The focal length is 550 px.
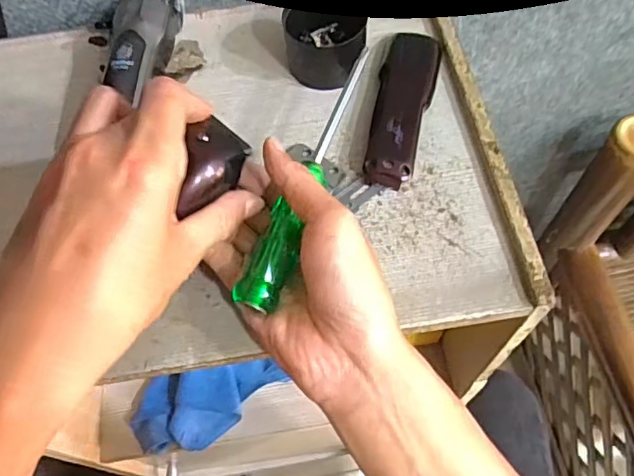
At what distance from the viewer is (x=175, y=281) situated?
0.267m

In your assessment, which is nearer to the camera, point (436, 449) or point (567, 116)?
point (436, 449)

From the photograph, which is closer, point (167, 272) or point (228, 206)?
point (167, 272)

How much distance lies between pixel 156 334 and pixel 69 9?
31.9cm

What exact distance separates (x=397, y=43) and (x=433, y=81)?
0.144 feet

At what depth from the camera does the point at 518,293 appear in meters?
0.337

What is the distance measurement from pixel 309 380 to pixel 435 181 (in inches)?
6.75

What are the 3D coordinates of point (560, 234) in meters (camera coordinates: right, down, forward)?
(0.373, -0.005, 0.841)

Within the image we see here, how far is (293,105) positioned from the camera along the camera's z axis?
1.365 ft

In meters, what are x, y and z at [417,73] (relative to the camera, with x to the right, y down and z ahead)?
(0.074, -0.122, 0.407)

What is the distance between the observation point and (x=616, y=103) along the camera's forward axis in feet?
2.299

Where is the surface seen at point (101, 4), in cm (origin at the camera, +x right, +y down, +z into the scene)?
(-18.8, -20.4, 48.2)

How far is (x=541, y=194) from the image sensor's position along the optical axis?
87.1cm

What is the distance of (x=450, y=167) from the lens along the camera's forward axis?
38.2 centimetres

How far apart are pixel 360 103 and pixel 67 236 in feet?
0.813

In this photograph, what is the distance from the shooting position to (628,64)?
2.112 ft

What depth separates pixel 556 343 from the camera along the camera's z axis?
0.948 metres

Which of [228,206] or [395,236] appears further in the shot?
[395,236]

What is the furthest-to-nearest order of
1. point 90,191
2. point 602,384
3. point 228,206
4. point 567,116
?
point 602,384 > point 567,116 > point 228,206 > point 90,191

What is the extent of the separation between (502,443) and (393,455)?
458 millimetres

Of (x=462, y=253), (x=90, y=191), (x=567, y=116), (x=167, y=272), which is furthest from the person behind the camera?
(x=567, y=116)

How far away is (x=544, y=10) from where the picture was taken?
0.561 metres

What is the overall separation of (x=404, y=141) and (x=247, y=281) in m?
0.154
